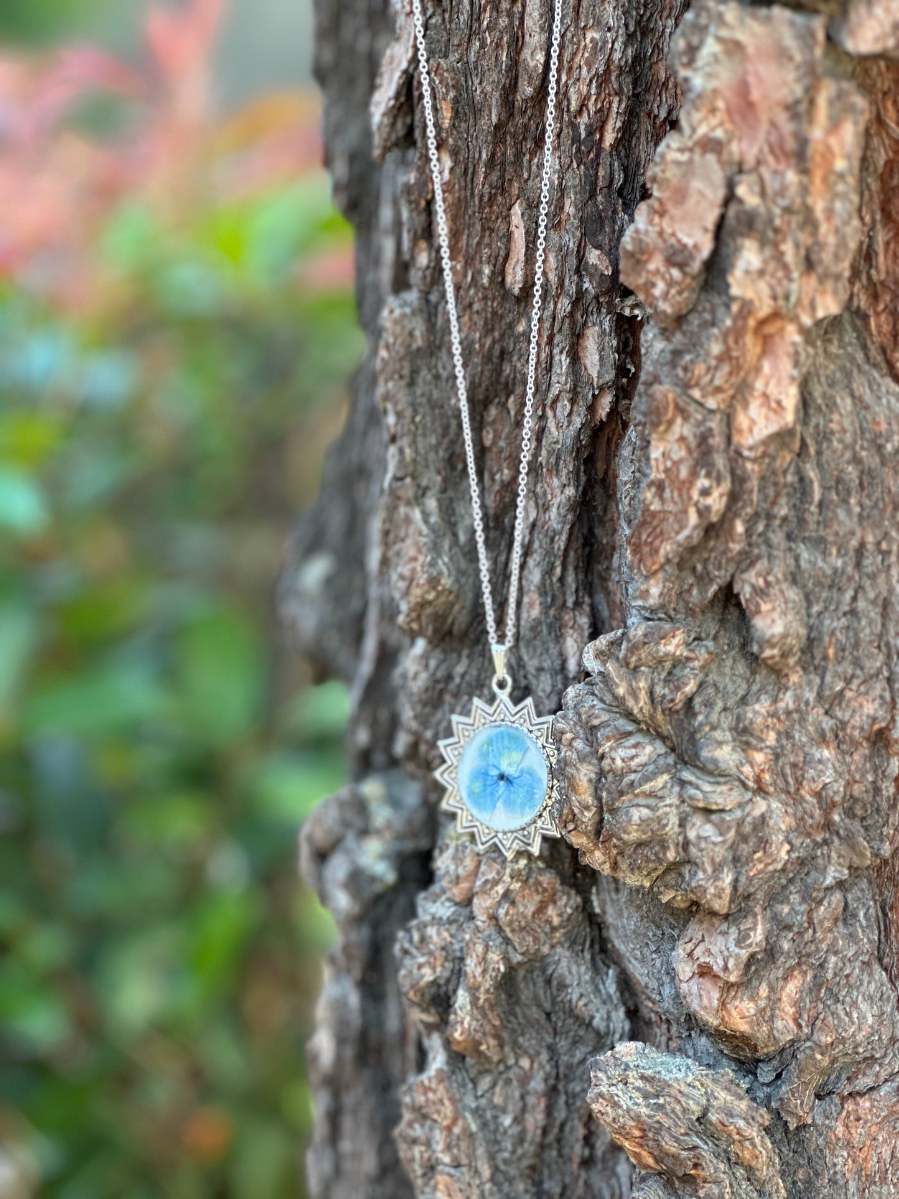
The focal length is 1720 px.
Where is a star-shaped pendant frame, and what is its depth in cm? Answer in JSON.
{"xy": [452, 773], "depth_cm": 38.8}
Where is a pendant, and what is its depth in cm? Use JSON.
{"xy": [500, 773], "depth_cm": 37.8}
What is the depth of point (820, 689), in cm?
34.7
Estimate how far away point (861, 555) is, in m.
0.348
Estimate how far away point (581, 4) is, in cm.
35.7
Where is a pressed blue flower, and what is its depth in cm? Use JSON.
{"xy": [504, 777], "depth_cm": 37.7}
